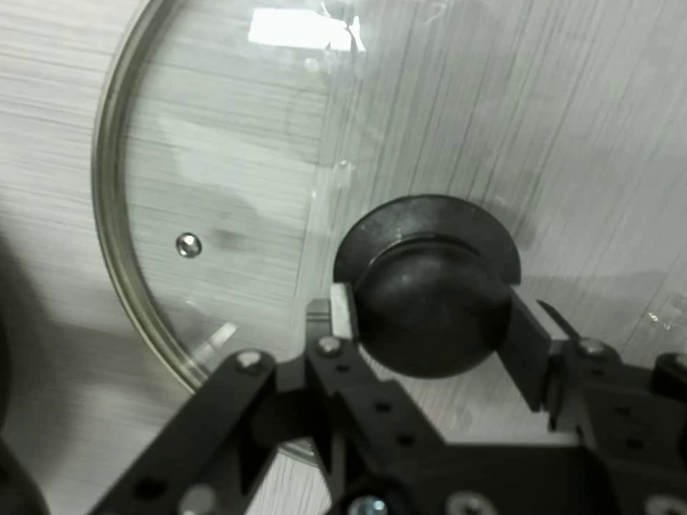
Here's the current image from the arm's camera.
Need depth of the spot at 129,384 from the camera. [cm] Answer: Approx. 26.8cm.
Find the distance between the spot at 529,464 and the camera. [cm] Answer: Approx. 9.3cm.
Would you say the spot at 242,360 or the spot at 243,57 is farther from the camera? Answer: The spot at 243,57.
Q: distance between the spot at 357,47 and the spot at 529,464 (cm)? Answer: Approx. 14.1cm.
Could you check which is nearer to the camera, the spot at 316,365 or the spot at 357,47? Answer: The spot at 316,365.
Tell me the distance between the spot at 316,365 and the spot at 242,360. [cm] Answer: Approx. 1.7cm.
Quick one: depth of the spot at 636,455 (cm)? Answer: Approx. 8.7cm.
